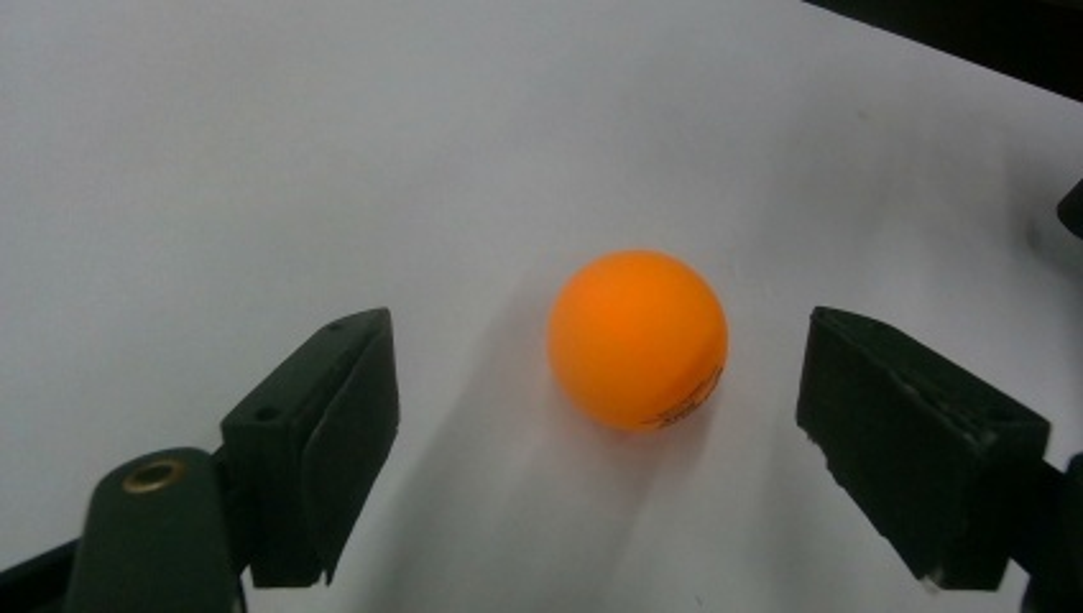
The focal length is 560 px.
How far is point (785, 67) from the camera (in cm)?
24.8
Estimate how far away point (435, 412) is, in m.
0.134
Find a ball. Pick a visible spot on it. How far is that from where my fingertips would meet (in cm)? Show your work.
Where the fingertips would meet: pixel (589, 343), depth ≈ 11.4 cm
Ball: pixel (639, 338), depth ≈ 11.0 cm
Forward = object depth - fingertip depth = 11.0 - 11.4 = -0.4 cm
Right of the fingertips ≈ 1.0 cm
Down from the fingertips ≈ -0.1 cm
Straight-line distance = √(forward² + right² + down²) = √((-0.4)² + 1.0² + (-0.1)²) = 1.1 cm
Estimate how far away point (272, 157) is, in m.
0.176
